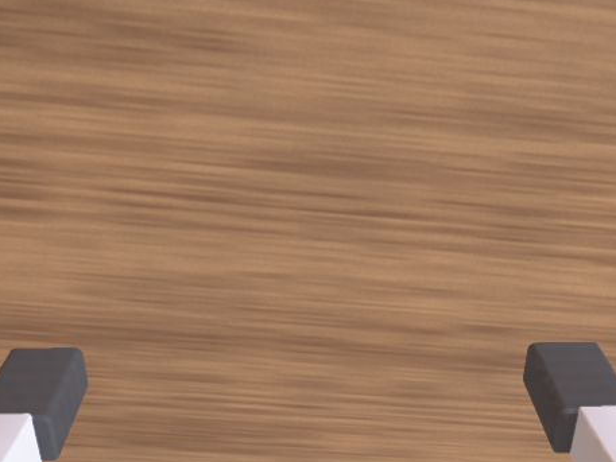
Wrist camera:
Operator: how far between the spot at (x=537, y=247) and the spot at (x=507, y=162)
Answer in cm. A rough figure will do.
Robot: I get 3 cm.
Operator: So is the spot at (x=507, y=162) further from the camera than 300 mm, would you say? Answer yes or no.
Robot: no
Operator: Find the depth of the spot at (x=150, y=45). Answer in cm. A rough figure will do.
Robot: It's roughly 15 cm from the lens.
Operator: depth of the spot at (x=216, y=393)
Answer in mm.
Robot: Estimated at 203 mm.
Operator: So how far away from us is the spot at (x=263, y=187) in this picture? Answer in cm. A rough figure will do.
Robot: 17 cm from the camera.
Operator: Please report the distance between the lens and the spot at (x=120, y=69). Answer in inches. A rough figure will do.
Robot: 6 in, roughly.
